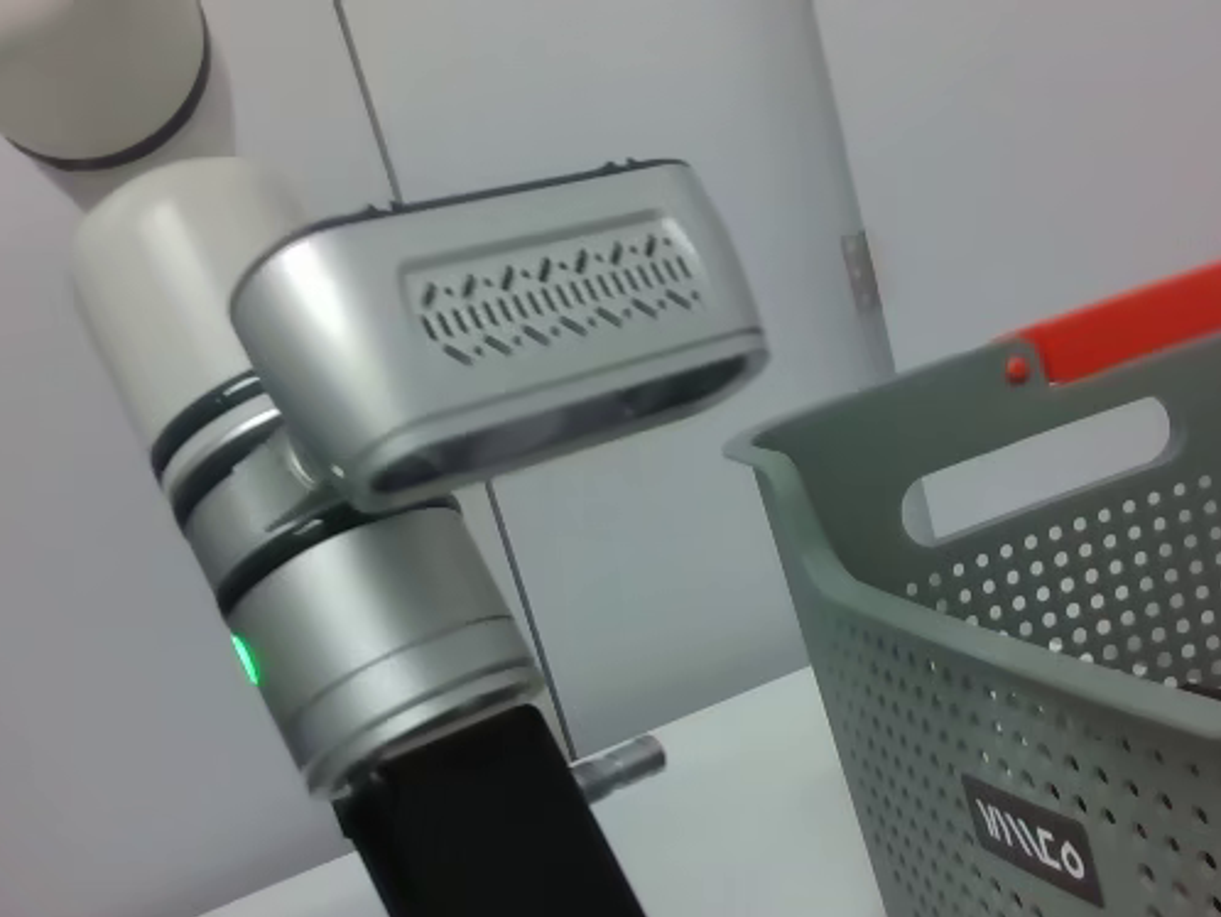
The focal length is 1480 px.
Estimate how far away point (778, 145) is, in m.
0.846
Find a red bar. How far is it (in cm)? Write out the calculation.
Position in the image: (1182, 319)
Endpoints: (1171, 278), (1190, 339)
Size in pixels = sqrt((1190 - 1171)^2 + (339 - 278)^2) = 64 px
Physical size: about 2.4 cm
Depth = focal length * physical size / size in pixels = 1480 * 2.4 / 64 = 55.5 cm
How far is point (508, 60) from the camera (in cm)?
81.5
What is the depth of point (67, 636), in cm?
82.1
